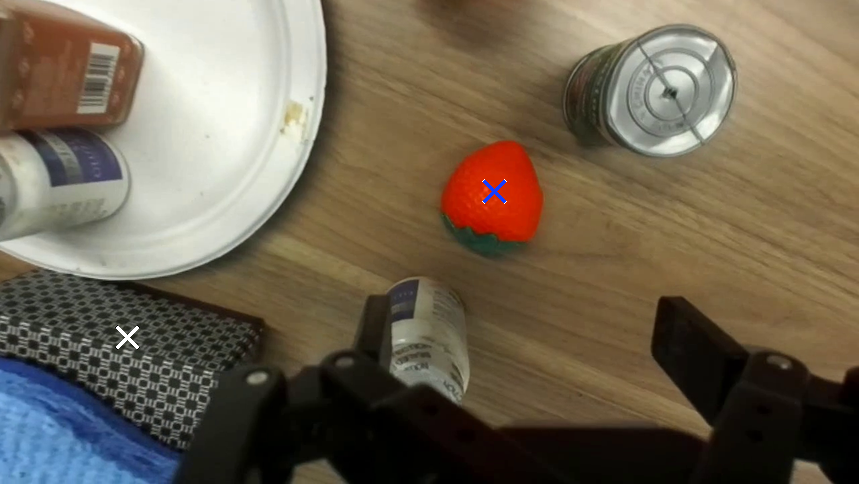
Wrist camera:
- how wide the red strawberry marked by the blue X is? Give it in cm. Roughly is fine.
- 5 cm
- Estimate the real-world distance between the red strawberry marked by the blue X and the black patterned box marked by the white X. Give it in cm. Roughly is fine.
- 17 cm
